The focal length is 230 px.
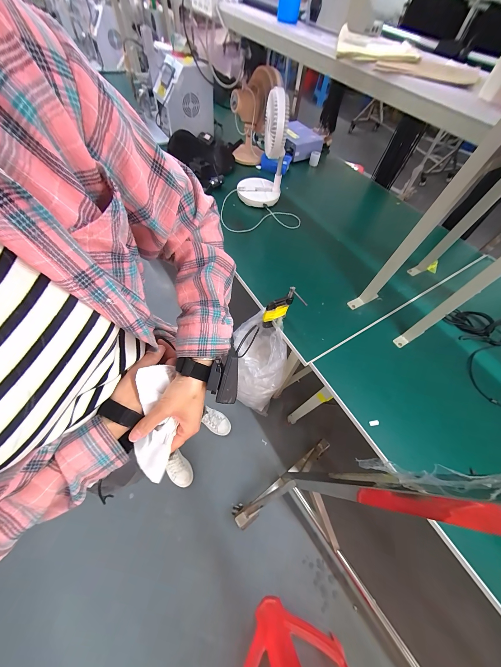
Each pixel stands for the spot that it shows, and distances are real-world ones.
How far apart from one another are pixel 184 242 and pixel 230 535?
1.386m

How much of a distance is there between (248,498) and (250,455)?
0.594 feet

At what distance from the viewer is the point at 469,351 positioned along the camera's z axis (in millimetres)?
723

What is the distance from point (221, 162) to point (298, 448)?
151.7 cm

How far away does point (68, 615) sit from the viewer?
102.9cm

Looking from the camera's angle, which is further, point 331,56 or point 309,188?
point 309,188

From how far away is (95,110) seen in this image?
180 mm

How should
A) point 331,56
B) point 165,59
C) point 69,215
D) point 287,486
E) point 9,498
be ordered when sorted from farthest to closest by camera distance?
1. point 165,59
2. point 287,486
3. point 331,56
4. point 9,498
5. point 69,215

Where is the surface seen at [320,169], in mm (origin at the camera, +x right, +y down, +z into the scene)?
(418, -985, 1379)

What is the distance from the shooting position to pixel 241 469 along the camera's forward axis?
115.5 cm

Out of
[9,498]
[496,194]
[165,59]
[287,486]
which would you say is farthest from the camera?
[165,59]

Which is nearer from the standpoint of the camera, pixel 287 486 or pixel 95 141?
pixel 95 141

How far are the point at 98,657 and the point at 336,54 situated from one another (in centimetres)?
219.1

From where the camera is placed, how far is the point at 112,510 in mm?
1261

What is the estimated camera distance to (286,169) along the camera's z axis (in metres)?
1.237

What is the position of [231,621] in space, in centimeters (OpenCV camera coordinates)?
(-7.4, 115.6, 92.4)

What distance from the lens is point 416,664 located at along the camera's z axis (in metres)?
0.798

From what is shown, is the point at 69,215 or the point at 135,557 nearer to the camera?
the point at 69,215

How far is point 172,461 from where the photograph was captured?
1077 mm

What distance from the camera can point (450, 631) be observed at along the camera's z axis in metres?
0.927

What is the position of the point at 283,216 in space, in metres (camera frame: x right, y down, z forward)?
(0.145, -0.512, 1.009)

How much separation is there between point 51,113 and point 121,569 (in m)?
1.690

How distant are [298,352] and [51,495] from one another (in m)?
0.565
